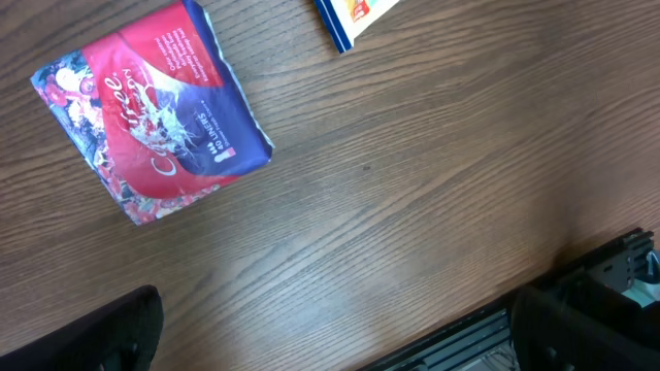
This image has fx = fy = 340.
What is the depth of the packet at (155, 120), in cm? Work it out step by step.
Real size ~ 12.6 cm
Opposite edges: (112, 34), (195, 200)
Apparent size = sqrt((195 - 112)**2 + (200 - 34)**2) = 186 px
Depth = focal length * real size / apparent size = 340 * 12.6 / 186 = 23.0 cm
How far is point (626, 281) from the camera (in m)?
0.479
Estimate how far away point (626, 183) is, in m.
0.456
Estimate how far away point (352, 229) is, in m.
0.366
